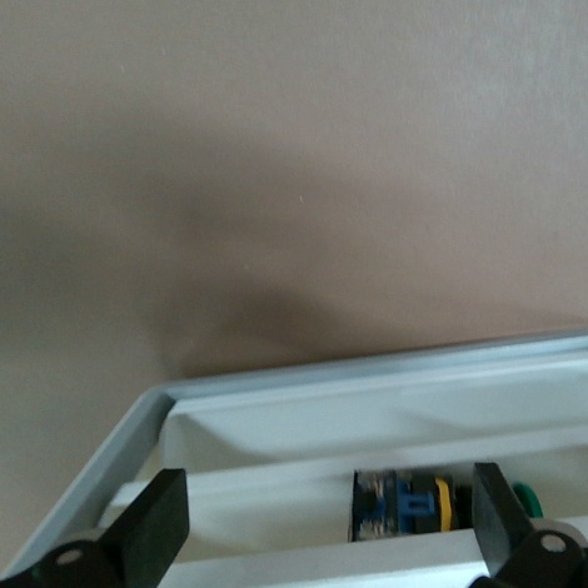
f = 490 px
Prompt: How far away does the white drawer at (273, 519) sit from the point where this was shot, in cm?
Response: about 21.4 centimeters

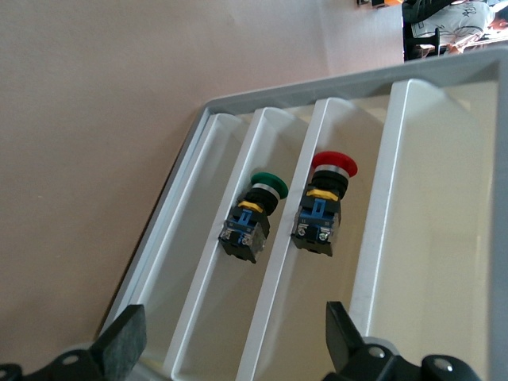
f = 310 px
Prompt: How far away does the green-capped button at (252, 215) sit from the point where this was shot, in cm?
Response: about 25.9 centimeters

